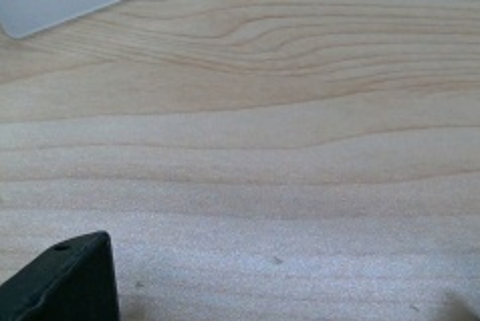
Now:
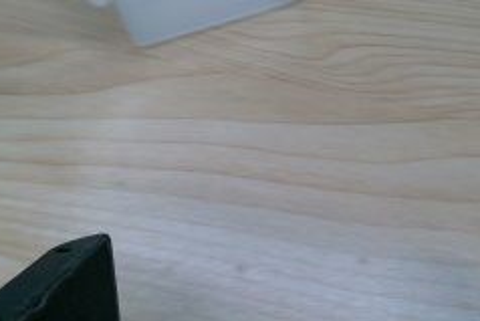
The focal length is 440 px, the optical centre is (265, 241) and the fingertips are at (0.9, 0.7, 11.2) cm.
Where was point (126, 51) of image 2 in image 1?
[0, 44]
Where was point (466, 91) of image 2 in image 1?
[383, 60]
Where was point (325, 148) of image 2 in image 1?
[232, 137]
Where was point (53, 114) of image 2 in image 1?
out of view
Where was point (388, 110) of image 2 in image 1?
[299, 87]
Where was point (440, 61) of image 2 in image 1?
[353, 28]
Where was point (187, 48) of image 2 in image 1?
[71, 36]
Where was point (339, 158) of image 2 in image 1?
[248, 147]
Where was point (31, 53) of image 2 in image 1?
out of view
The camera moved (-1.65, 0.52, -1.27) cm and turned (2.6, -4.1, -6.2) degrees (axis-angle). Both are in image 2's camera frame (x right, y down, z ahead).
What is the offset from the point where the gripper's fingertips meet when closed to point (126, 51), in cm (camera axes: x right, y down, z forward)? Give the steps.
Same point in image 1: (0, 44)
Lens distortion: small
Without the rotation = (0, 44) rotated by (-2.6, 4.1, 6.2) degrees = (66, 50)
Shift in x = 66 - 126 = -60 px
Pixels from centre = 66 - 265 = -199 px
Depth = (focal length · move right - pixels from centre · move ahead) / shift = (440 · (-1.65) - (-199) · (-1.27)) / (-60) = (-726 - 252.73) / (-60) = -978.73 / (-60) = 16.3 cm
Right of the camera = (x - centre x) · depth / focal length = (126 - 265) · 16.3 / 440 = -5.1 cm
Down from the camera = (y - centre y) · depth / focal length = (51 - 241) · 16.3 / 440 = -7.0 cm
Offset = (right, down, depth) - fingertips = (-5.1, -7.0, 16.3) - (0.9, 0.7, 11.2) = (-6.0, -7.7, 5.1) cm
If I closed now, would that point be between the fingertips? no
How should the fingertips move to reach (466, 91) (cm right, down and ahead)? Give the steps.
Same point in image 1: (383, 60)
Lens distortion: small
Without the rotation = (383, 60) rotated by (-2.6, 4.1, 6.2) degrees = (433, 94)
Shift in x = 433 - 466 = -33 px
Pixels from centre = 433 - 265 = 168 px
Depth = (focal length · move right - pixels from centre · move ahead) / shift = (440 · (-1.65) - 168 · (-1.27)) / (-33) = (-726 - (-213.36)) / (-33) = -512.64 / (-33) = 15.5 cm
Right of the camera = (x - centre x) · depth / focal length = (466 - 265) · 15.5 / 440 = 7.1 cm
Down from the camera = (y - centre y) · depth / focal length = (91 - 241) · 15.5 / 440 = -5.3 cm
Offset = (right, down, depth) - fingertips = (7.1, -5.3, 15.5) - (0.9, 0.7, 11.2) = (6.2, -6.0, 4.3) cm
If I closed now, would that point be between the fingertips? no
